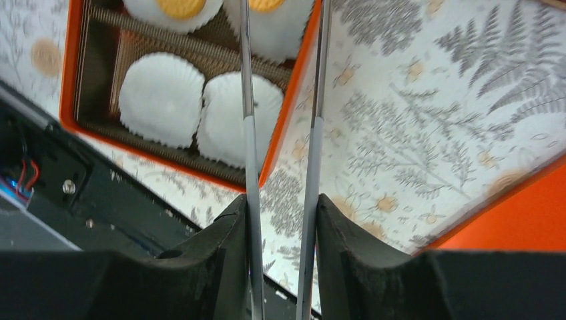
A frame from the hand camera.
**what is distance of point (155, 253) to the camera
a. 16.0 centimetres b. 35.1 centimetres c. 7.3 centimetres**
b

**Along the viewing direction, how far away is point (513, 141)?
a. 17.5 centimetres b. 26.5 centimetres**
b

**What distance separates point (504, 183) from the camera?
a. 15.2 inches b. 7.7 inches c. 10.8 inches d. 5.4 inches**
c

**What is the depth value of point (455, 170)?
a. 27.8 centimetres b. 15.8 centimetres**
a

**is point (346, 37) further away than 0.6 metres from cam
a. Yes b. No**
b

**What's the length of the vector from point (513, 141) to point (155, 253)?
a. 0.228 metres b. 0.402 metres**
b

